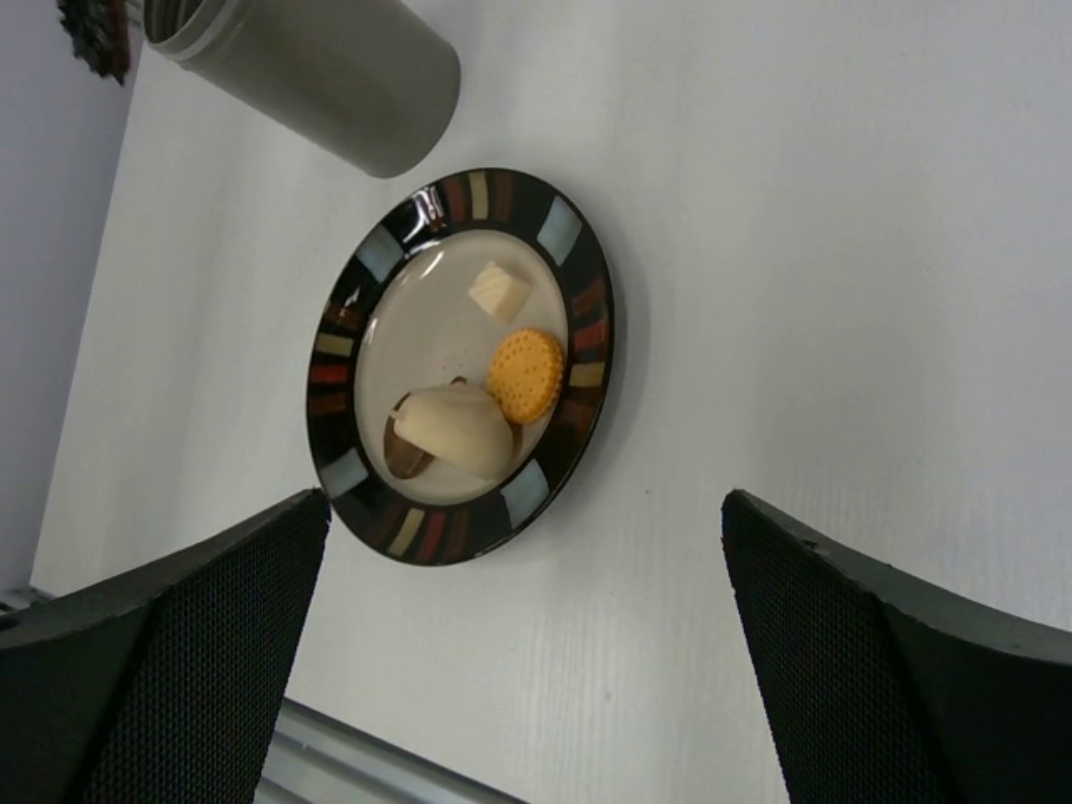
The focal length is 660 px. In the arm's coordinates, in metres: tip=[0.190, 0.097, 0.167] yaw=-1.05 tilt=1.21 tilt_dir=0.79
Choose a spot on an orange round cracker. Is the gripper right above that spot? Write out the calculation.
Orange round cracker: pixel (526, 364)
Where the gripper would land: (742, 532)
Offset right in the picture ≈ -0.095 m
Offset up in the picture ≈ 0.086 m
Picture right, in the arm's axes = (cos(yaw), sin(yaw)) = (cos(-1.05), sin(-1.05)) = (0.498, -0.867)
Picture up, in the arm's axes = (-sin(yaw), cos(yaw)) = (0.867, 0.498)
Move = offset right × picture right + offset up × picture up = -0.095 × (0.498, -0.867) + 0.086 × (0.867, 0.498) = (0.027, 0.125) m
Goal = tip + move = (0.190, 0.097) + (0.027, 0.125) = (0.217, 0.222) m
Length of the move = √(0.027² + 0.125²) = 0.128 m
Lined up (within 0.02 m)? 0.128 ≥ 0.02, so no
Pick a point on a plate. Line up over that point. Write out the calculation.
Plate: pixel (399, 330)
Where the gripper would land: (742, 532)
Offset right in the picture ≈ -0.201 m
Offset up in the picture ≈ 0.130 m
Picture right, in the arm's axes = (cos(yaw), sin(yaw)) = (cos(-1.05), sin(-1.05)) = (0.498, -0.867)
Picture up, in the arm's axes = (-sin(yaw), cos(yaw)) = (0.867, 0.498)
Move = offset right × picture right + offset up × picture up = -0.201 × (0.498, -0.867) + 0.130 × (0.867, 0.498) = (0.013, 0.239) m
Goal = tip + move = (0.190, 0.097) + (0.013, 0.239) = (0.203, 0.336) m
Length of the move = √(0.013² + 0.239²) = 0.239 m
Lined up before the move (within 0.02 m)? 0.239 ≥ 0.02, so no
